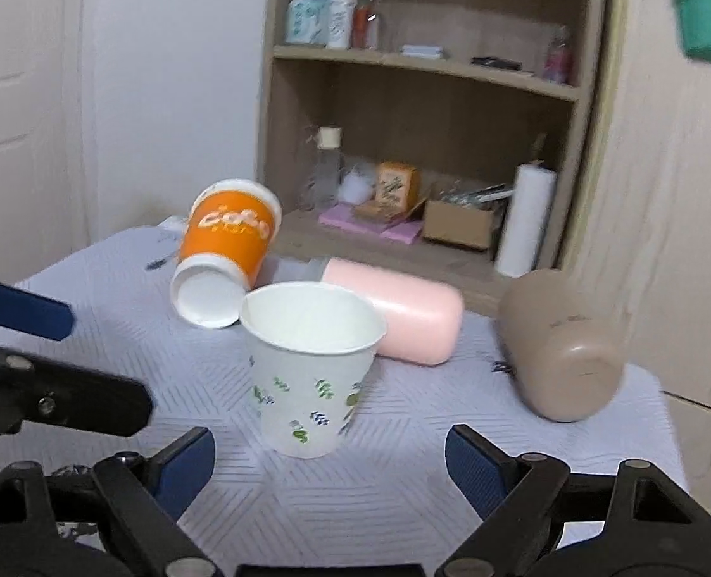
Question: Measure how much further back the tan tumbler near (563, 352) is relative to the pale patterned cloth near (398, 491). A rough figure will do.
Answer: ~41 mm

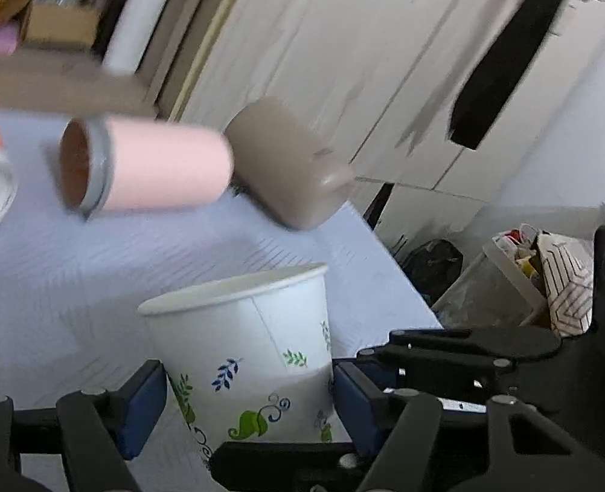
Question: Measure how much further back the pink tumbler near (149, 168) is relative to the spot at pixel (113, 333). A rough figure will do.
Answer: ~46 mm

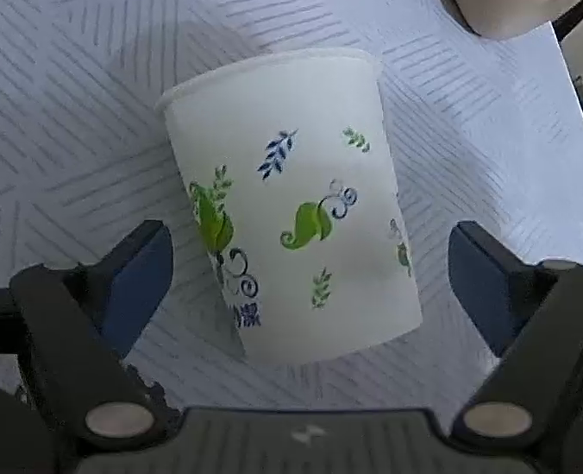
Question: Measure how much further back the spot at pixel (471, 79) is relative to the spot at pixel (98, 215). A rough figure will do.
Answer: ~150 mm

